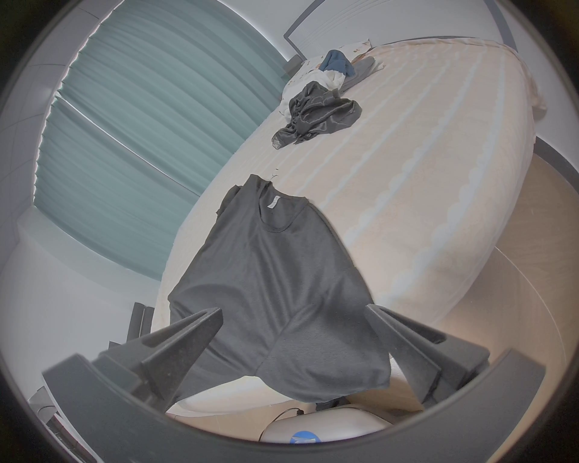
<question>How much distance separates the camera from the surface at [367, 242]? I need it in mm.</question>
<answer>157 millimetres</answer>
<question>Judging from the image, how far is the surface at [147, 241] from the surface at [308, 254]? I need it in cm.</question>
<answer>239.6 centimetres</answer>
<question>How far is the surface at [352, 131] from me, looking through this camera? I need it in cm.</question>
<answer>26.6 centimetres</answer>
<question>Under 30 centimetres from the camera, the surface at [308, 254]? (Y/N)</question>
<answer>Y</answer>
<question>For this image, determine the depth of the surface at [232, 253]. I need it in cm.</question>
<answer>33.3 centimetres</answer>
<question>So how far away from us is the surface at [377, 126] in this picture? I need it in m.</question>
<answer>0.226 metres</answer>
